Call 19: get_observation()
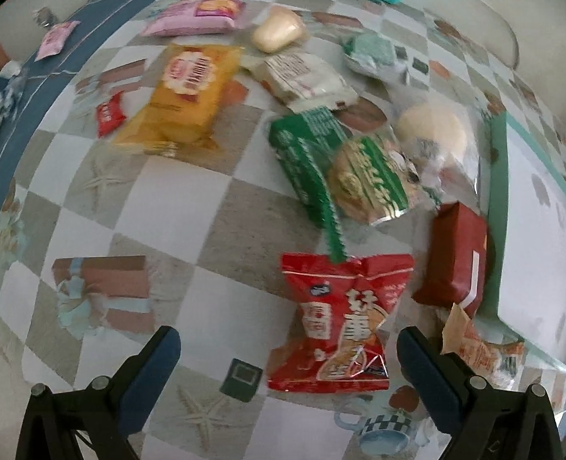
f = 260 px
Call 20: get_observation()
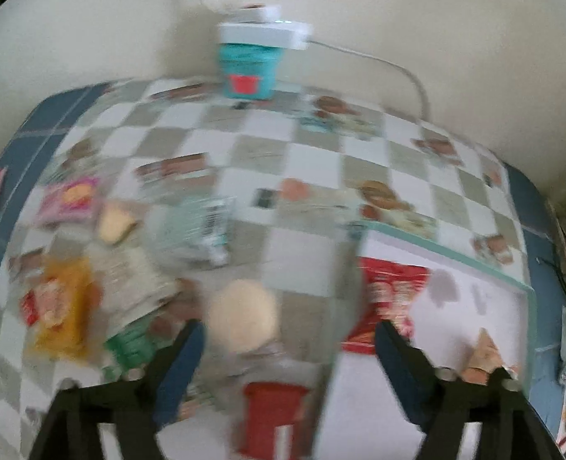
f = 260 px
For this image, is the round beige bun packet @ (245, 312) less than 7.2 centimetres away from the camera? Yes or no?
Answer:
no
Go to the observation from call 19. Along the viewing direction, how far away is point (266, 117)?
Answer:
Maybe 17.4 centimetres.
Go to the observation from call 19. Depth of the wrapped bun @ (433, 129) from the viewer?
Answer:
Close to 14.3 centimetres.
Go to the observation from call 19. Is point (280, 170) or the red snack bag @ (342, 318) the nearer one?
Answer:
The red snack bag @ (342, 318), it seems.
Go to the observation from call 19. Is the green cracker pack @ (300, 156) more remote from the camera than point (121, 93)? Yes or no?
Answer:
no
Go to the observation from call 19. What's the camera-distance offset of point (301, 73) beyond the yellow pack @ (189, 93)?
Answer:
3.4 centimetres.
